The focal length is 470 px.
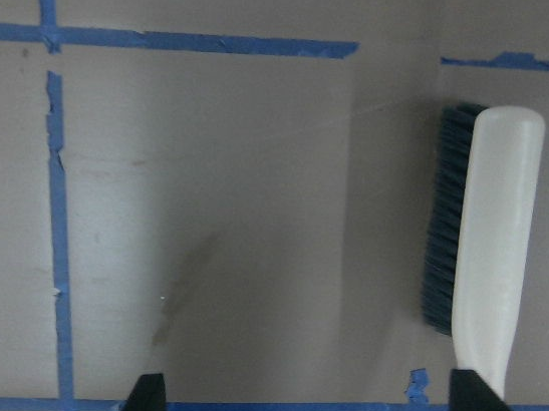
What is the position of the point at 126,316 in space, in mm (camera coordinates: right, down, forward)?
(-98, 73, 305)

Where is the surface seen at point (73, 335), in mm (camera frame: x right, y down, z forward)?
(-133, 86, 305)

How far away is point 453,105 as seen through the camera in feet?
0.976

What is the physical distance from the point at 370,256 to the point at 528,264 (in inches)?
4.26

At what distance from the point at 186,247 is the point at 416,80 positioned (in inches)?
7.07

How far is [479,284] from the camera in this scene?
0.264m

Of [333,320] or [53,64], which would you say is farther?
[333,320]

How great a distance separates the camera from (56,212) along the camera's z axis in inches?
11.51

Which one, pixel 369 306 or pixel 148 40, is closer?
pixel 148 40

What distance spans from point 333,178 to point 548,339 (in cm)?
19.0

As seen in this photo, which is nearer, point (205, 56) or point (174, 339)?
point (205, 56)

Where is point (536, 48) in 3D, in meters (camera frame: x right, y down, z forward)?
(0.164, -0.098, 0.295)

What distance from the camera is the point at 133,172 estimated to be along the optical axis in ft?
0.957

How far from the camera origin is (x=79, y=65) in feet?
0.921

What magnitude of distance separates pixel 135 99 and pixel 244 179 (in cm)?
8.2

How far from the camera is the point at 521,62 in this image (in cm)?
29.6

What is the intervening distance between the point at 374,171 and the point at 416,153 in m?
0.029

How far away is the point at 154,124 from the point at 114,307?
12.2cm

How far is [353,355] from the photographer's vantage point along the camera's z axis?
0.318m

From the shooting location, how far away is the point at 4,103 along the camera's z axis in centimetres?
28.1

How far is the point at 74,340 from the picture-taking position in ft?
1.001
